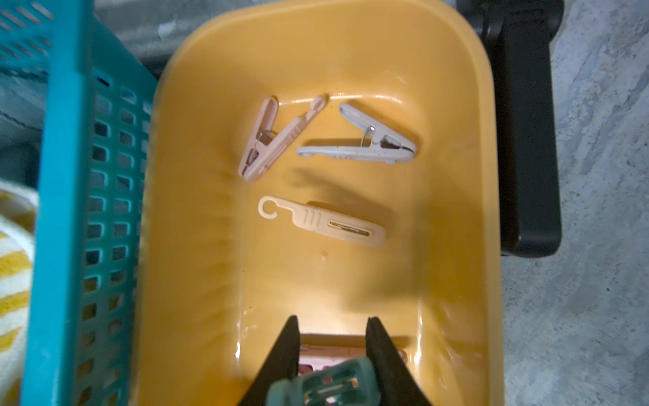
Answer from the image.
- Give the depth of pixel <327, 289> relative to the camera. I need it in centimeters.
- roughly 16.2 cm
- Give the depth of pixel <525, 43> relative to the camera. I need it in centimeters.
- roughly 12.4 cm
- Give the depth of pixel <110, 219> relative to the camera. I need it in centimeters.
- roughly 10.3 cm
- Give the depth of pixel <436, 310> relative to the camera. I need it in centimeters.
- roughly 13.7 cm
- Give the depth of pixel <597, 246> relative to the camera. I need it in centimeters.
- roughly 14.0 cm
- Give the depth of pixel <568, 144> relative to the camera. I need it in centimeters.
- roughly 14.7 cm
